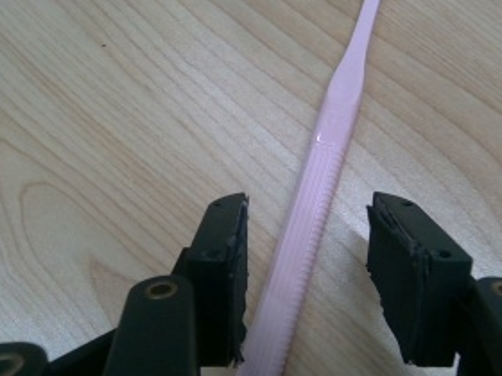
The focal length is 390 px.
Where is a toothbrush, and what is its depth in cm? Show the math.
Position in the image: (275, 323)
Opposite edges: (295, 197), (328, 207)
Span in the image = √((328 - 295)² + (207 - 197)²) = 34 px
Real span ≈ 1.1 cm
Depth = focal length × real span / span in the image = 390 × 1.1 / 34 = 12.6 cm
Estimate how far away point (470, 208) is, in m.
0.125
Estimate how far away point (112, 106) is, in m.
0.151
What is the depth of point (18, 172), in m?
0.146
